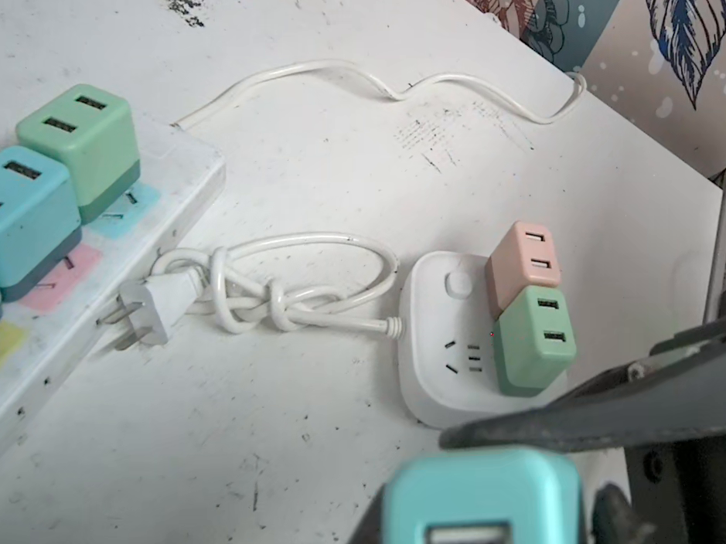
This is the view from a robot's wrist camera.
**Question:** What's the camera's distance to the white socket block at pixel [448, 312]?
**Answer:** Estimated at 30.6cm.

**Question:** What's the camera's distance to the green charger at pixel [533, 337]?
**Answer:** Estimated at 25.6cm.

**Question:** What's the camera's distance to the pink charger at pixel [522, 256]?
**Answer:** Estimated at 27.8cm.

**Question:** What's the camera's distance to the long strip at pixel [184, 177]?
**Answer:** Estimated at 31.9cm.

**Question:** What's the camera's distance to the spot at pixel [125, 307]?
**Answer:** Estimated at 29.3cm.

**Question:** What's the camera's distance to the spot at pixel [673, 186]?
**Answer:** Estimated at 48.8cm.

